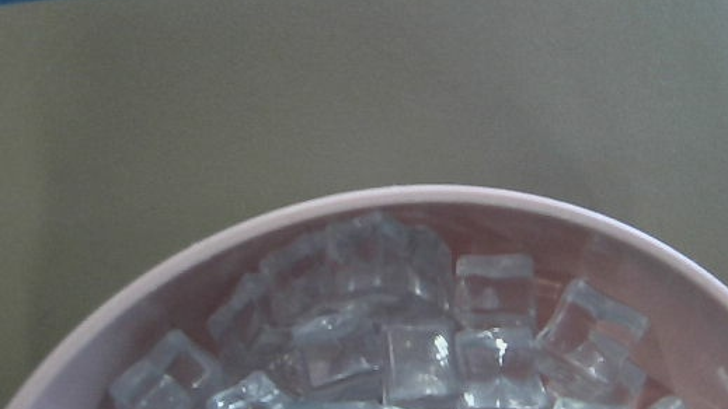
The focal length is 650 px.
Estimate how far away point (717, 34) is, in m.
0.236
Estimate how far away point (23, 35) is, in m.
0.216
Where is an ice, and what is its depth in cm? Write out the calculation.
Position in the image: (494, 285)
Edges: (456, 291), (535, 291)
Apparent size = 535 - 456 = 79 px
Real size ≈ 2.3 cm
Distance from the camera = focal length · real size / apparent size = 650 · 2.3 / 79 = 18.9 cm
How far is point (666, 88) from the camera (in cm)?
23.6
